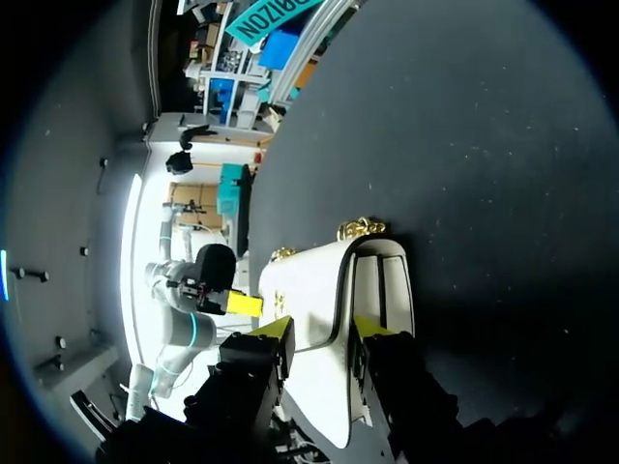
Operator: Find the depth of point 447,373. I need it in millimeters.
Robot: 84
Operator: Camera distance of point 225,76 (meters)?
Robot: 1.832
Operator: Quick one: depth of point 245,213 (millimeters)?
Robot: 1364
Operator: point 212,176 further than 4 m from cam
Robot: No
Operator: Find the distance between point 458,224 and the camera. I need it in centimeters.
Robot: 9.2
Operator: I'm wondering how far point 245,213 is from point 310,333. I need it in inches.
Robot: 54.2
